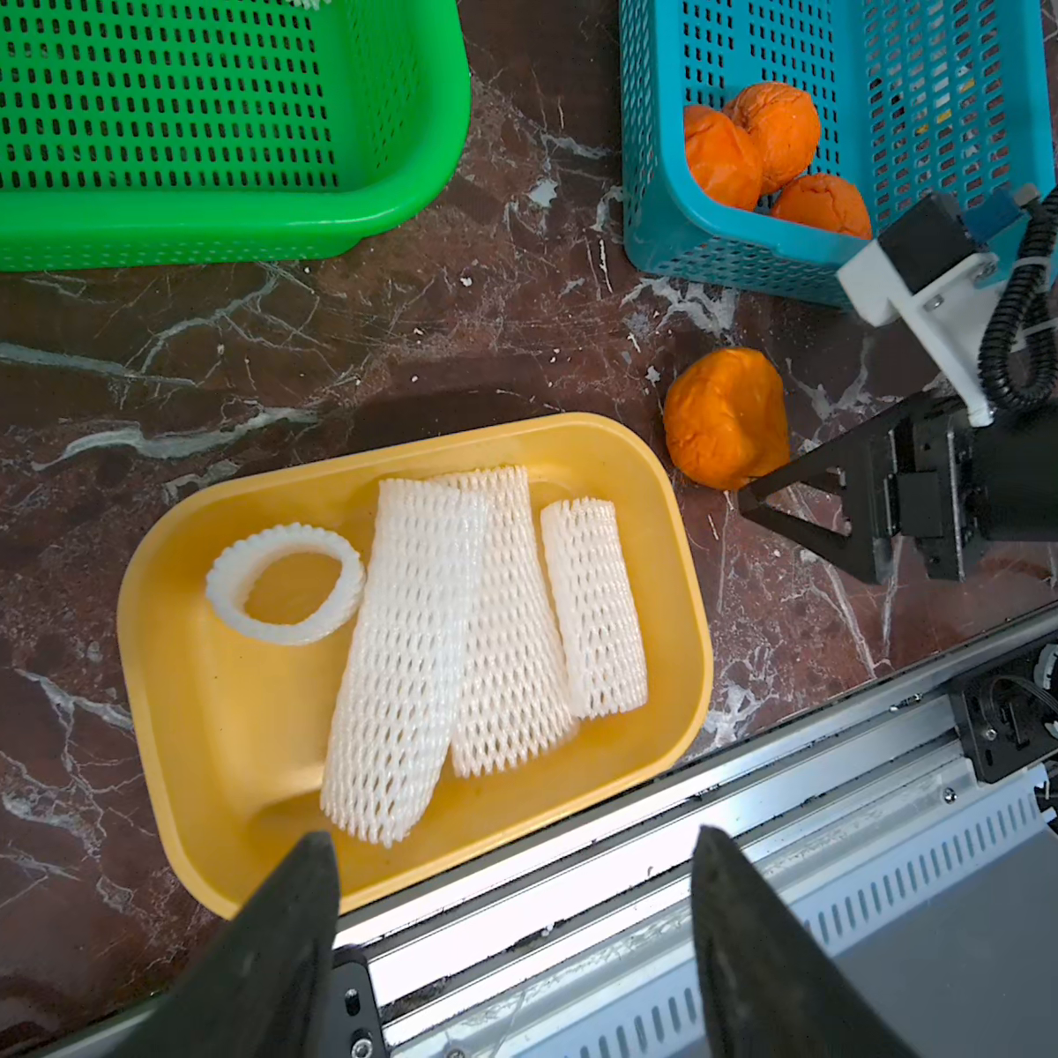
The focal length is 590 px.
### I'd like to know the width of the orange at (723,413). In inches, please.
Close to 2.7 inches.

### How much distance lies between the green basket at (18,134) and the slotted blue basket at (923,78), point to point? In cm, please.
53.9 centimetres

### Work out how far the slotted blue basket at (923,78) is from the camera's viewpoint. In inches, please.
15.9 inches, roughly.

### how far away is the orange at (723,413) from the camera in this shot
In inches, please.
12.9 inches, roughly.

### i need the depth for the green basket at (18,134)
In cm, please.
27.6 centimetres.

